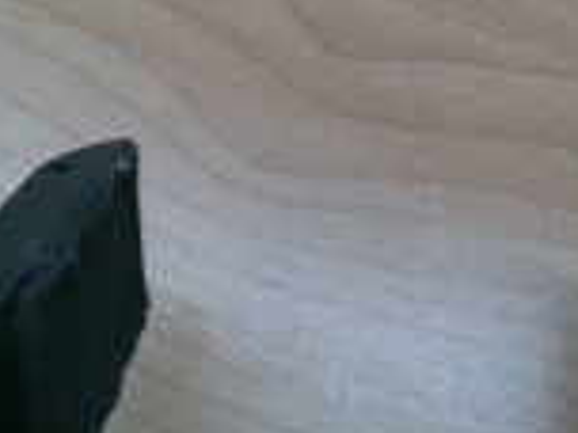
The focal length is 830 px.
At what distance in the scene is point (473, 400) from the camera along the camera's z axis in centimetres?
11.5

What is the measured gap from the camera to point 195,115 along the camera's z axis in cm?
13.5

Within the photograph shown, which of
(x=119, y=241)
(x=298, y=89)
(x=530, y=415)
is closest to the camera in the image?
(x=119, y=241)

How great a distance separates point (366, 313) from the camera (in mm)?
121

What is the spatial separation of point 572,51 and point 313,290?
0.202 feet

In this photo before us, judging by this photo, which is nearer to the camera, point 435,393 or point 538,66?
point 435,393

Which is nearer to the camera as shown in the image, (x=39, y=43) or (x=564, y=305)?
(x=564, y=305)

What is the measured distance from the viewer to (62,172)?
0.293 feet

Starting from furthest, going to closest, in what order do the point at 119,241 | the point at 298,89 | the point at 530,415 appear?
the point at 298,89 > the point at 530,415 > the point at 119,241

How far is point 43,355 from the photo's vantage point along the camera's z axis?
71mm

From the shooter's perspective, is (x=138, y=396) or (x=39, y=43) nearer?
(x=138, y=396)

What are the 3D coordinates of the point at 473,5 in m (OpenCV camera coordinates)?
(0.033, -0.037, 0.142)

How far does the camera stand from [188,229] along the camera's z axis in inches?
4.99

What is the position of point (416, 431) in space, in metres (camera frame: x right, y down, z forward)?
(0.018, 0.029, 0.114)

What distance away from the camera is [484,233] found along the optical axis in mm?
125

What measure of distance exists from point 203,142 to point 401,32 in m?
0.039

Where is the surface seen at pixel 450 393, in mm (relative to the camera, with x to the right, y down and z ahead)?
(23, 24, 116)

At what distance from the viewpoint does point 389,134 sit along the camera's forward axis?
0.132 meters

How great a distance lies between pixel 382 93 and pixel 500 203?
2.7 centimetres

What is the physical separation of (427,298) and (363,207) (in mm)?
17

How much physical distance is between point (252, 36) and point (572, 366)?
0.074 meters

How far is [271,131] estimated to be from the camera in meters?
0.133

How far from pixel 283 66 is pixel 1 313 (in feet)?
0.268
